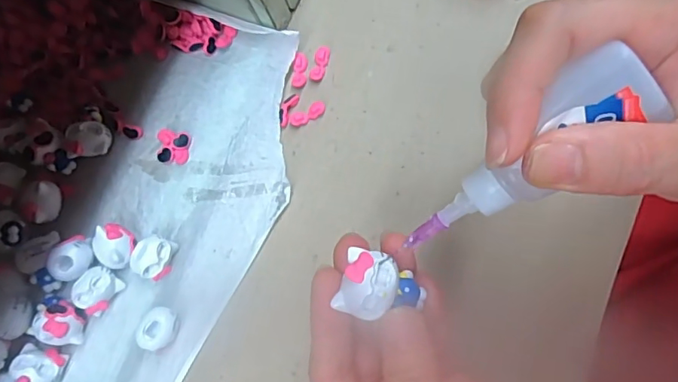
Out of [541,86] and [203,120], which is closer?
[541,86]

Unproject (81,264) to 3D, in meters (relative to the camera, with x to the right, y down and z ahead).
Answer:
(-0.149, 0.042, 0.303)

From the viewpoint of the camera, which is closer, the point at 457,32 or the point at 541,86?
the point at 541,86

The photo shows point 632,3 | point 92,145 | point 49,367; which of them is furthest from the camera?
point 92,145

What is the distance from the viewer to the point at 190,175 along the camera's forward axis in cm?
32.9

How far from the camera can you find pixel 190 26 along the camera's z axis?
0.344 metres

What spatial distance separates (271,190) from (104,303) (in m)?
0.119

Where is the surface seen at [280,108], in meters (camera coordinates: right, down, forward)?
(-0.038, -0.054, 0.340)

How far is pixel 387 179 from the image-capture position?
1.071 feet

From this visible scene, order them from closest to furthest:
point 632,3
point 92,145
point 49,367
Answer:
1. point 632,3
2. point 49,367
3. point 92,145

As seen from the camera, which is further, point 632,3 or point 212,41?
point 212,41

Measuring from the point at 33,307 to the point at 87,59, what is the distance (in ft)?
0.530

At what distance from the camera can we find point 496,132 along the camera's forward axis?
0.494ft

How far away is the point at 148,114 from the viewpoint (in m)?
0.339

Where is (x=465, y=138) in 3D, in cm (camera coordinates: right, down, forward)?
(7.9, -3.3, 32.3)

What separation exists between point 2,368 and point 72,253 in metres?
0.074

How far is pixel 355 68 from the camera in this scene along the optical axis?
347 mm

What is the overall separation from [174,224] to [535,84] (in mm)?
244

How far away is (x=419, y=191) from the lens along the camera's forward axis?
0.321 meters

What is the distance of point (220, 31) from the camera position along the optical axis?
34.0 centimetres

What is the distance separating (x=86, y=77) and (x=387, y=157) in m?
0.204

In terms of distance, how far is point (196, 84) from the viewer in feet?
1.115

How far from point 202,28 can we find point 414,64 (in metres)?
0.142
